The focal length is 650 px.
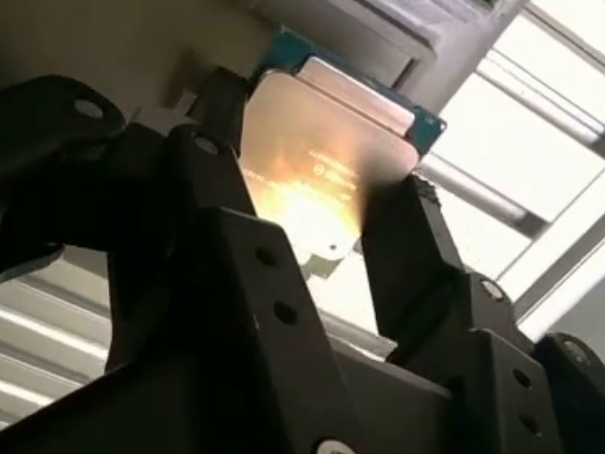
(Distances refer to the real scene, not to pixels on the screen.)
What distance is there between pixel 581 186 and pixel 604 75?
0.139 ft

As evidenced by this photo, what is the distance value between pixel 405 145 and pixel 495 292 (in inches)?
1.63

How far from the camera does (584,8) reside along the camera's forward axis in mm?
197

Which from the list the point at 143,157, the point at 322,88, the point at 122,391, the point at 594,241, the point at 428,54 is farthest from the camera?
the point at 594,241

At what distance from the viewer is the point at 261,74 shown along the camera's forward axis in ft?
0.442

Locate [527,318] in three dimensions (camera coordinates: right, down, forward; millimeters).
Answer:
(92, 37, 265)

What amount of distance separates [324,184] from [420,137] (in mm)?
25

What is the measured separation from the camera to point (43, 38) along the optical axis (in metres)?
0.187

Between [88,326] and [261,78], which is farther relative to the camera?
[88,326]

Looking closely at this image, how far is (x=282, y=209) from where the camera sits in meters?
0.145

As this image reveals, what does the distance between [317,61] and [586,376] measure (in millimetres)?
79

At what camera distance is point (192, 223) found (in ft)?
0.311

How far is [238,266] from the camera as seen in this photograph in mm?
82

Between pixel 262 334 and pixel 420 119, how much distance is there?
0.282ft

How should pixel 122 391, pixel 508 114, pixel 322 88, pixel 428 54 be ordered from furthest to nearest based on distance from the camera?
pixel 508 114
pixel 428 54
pixel 322 88
pixel 122 391

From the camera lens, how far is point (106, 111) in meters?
0.113

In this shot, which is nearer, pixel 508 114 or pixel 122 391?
pixel 122 391

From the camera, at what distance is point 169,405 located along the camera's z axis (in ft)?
0.237

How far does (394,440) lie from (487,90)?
6.17 inches

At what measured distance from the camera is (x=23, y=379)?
0.276m

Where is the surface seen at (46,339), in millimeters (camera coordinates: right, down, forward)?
(-104, 45, 264)

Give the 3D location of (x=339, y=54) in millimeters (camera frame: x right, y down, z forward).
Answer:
(11, -50, 183)
